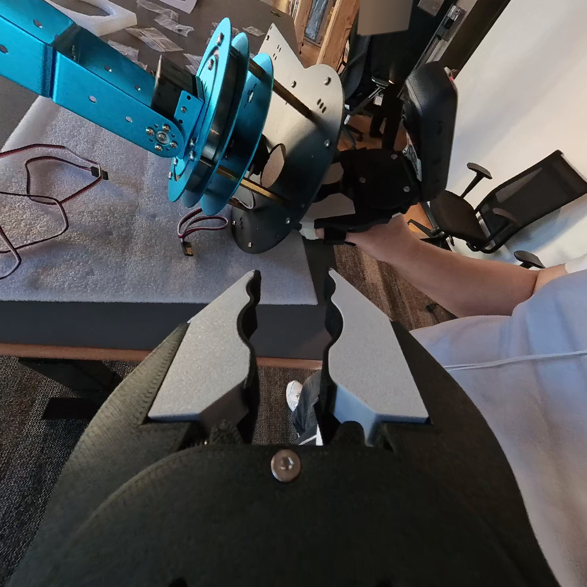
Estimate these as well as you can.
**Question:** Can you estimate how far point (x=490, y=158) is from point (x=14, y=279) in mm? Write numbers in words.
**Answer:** Three thousand sixteen millimetres.

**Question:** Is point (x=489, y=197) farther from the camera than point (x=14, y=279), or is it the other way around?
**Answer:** Point (x=489, y=197).

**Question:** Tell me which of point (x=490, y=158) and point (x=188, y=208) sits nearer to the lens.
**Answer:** Point (x=188, y=208).

